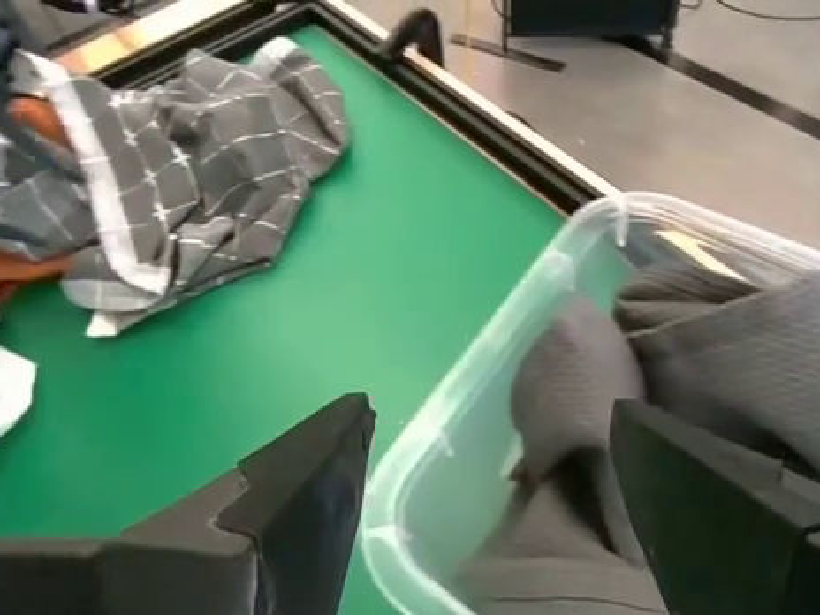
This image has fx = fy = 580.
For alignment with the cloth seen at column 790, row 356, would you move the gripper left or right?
right

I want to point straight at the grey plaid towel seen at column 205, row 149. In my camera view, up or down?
up

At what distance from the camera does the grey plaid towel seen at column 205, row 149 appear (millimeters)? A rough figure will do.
430 mm

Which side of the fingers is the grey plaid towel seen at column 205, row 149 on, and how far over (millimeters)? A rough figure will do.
left by 185 mm

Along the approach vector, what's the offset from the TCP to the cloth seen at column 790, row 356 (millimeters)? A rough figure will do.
72 mm

